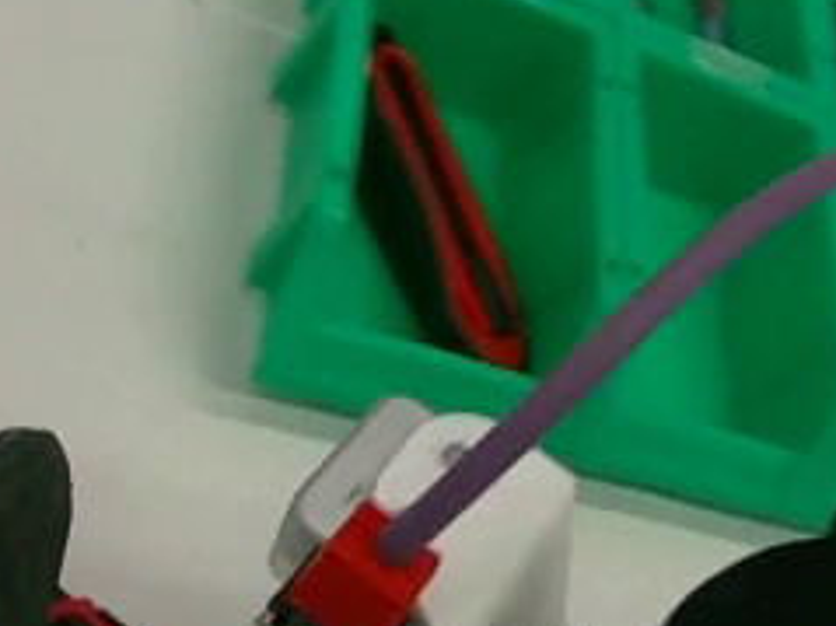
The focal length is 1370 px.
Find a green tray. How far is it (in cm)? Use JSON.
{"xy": [606, 131], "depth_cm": 53.3}
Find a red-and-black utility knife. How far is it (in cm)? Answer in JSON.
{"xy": [421, 201], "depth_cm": 51.8}
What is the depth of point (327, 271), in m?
0.453
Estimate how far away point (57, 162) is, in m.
0.488
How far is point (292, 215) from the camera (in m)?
0.472
